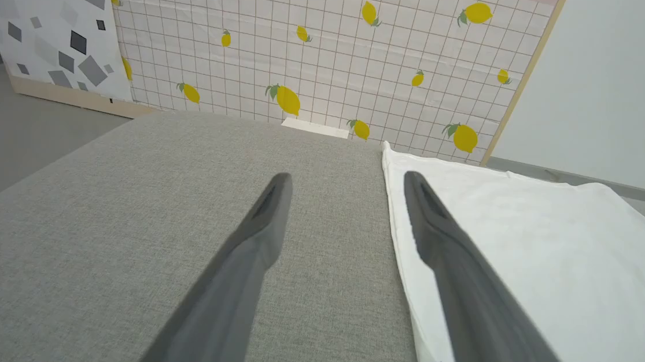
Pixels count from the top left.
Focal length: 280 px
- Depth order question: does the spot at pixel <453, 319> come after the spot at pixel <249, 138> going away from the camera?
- no
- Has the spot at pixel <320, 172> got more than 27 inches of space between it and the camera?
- no
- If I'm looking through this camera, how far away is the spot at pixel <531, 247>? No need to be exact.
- 11 inches
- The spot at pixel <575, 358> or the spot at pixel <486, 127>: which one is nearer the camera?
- the spot at pixel <575, 358>
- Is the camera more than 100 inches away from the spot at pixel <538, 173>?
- no
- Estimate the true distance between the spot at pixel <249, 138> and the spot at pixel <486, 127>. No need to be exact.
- 31 inches
